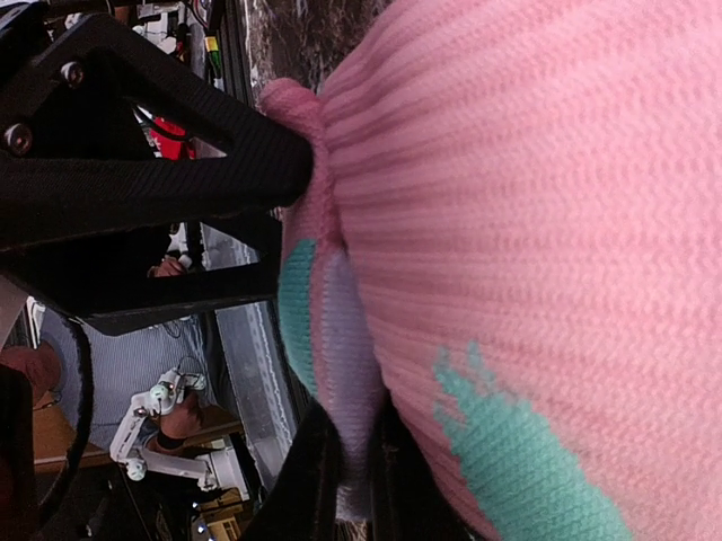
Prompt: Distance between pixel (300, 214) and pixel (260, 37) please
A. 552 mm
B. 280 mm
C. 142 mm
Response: C. 142 mm

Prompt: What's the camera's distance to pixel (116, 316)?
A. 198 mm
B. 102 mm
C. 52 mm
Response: B. 102 mm

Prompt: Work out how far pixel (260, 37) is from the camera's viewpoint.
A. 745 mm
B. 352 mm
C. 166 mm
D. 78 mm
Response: C. 166 mm

